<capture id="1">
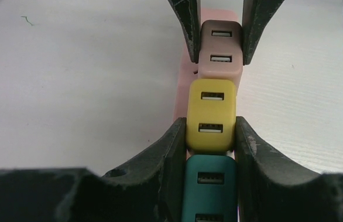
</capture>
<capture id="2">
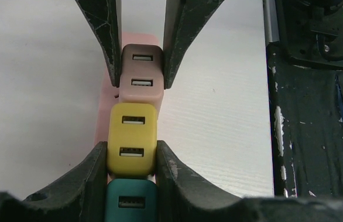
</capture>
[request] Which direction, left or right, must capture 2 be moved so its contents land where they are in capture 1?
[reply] right
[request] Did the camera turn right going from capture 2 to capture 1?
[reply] no
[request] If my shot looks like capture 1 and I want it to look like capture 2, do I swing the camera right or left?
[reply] right
